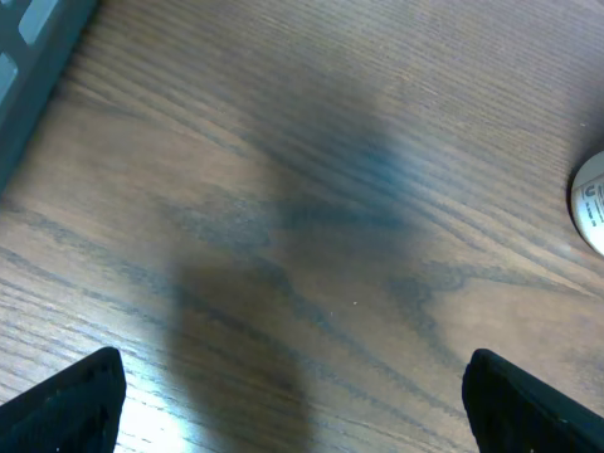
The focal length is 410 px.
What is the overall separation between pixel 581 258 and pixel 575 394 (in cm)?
7.1

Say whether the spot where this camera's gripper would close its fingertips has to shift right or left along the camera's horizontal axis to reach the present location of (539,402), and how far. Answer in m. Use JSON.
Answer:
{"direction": "right", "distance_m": 0.044}

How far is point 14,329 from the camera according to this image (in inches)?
6.61

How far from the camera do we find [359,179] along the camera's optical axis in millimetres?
210

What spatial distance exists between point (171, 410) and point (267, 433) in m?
0.04

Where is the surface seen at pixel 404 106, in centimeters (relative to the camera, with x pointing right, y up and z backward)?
(5.5, 6.5, -22.3)

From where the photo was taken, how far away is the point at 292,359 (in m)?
0.19

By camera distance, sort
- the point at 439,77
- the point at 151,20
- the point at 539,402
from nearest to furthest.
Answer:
the point at 539,402 < the point at 151,20 < the point at 439,77

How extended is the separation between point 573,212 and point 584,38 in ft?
0.38

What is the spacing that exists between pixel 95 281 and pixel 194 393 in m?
0.07

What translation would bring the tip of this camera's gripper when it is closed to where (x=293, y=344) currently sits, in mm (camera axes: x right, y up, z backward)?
(0, -20, -93)

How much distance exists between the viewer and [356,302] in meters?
0.20

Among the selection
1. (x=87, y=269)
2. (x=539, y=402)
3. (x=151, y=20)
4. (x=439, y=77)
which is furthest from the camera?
(x=439, y=77)

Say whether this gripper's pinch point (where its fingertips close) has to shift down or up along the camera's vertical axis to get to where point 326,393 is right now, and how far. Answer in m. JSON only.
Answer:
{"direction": "down", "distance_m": 0.042}

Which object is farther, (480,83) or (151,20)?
(480,83)

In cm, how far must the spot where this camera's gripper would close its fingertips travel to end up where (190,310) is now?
9.9

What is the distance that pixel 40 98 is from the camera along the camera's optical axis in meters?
0.18

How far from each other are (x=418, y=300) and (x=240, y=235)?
0.304ft

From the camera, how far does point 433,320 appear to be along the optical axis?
20.3cm

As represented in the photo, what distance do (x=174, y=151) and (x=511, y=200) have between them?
0.587 feet

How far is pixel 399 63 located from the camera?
22.8cm

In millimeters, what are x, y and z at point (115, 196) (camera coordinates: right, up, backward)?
(-86, 14, -186)

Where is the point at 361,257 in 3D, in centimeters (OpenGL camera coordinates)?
(2.9, -1.5, -20.2)

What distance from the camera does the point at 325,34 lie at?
223 mm

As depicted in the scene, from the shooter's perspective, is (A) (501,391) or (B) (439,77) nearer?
(A) (501,391)

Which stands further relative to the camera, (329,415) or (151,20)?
(151,20)

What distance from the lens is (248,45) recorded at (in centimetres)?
21.3
